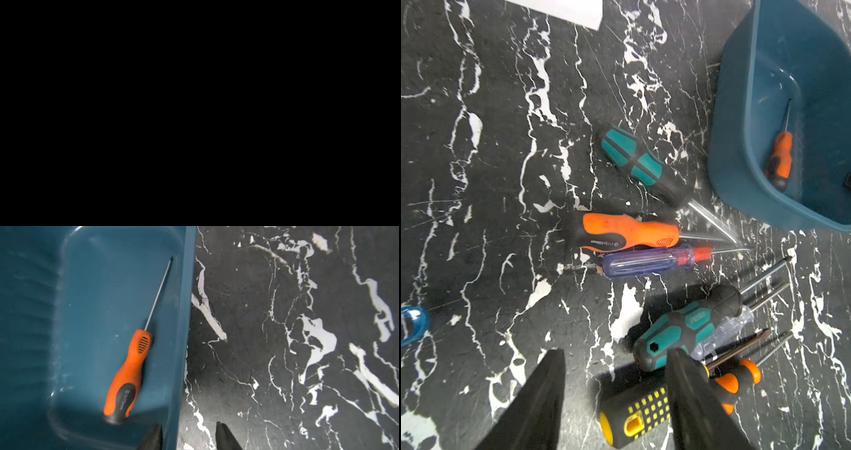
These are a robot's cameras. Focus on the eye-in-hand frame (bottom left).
Question: Ignoring left-right and up-down, how far ahead of the fingers along the tool axis is the teal storage box at [27, 325], in inches?
Answer: 3.0

Question: Is the teal storage box at [27, 325] right of the gripper or left of it?
Answer: left

